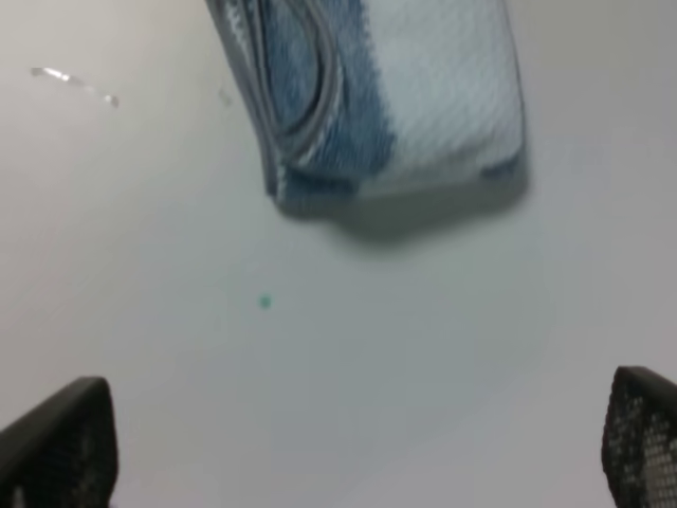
Looking at this photo, what's the depth of the spot at (492, 463), in cm?
42.2 cm
Can you measure the spot at (492, 463) to the spot at (211, 132), in cm?
28.0 cm
What depth would a depth sensor at the camera report for the spot at (211, 132), in cm?
41.2 cm
Give an estimate of the distance between the spot at (441, 342) and the spot at (19, 26). (in cm)
33.1 cm
Which would the camera see as farther away: the spot at (480, 102) or the spot at (441, 342)?
The spot at (441, 342)
please estimate depth for the spot at (19, 26)
(in cm)
40.1 cm
Distance of the spot at (89, 135) from camera < 70 cm? Write 1 for yes and 0 for no.
1
